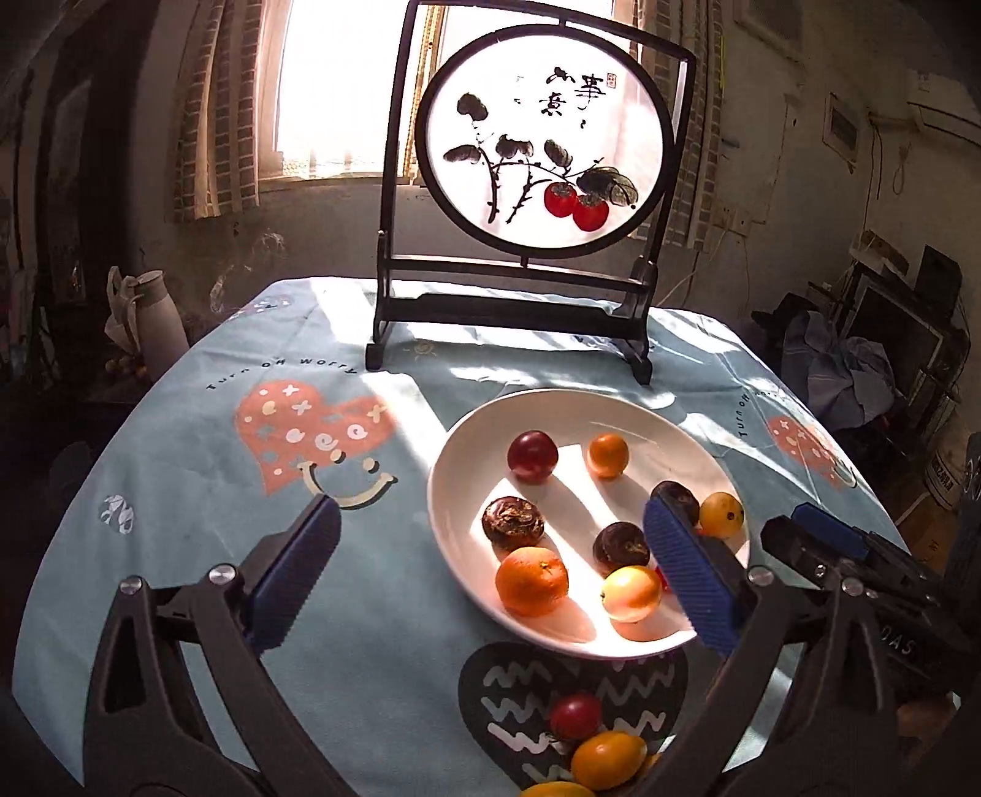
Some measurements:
**How far does the camera sit from the dark framed round screen, in millimetres? Format: JSON**
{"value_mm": 364}

**would the red plum be more than 27 mm across
Format: JSON**
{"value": true}

**nearer the camera? the small orange or the spotted yellow fruit
Format: JSON**
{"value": "spotted yellow fruit"}

**How far away does the white plate sit from the point where this was shot, in millimetres? Format: JSON**
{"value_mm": 297}

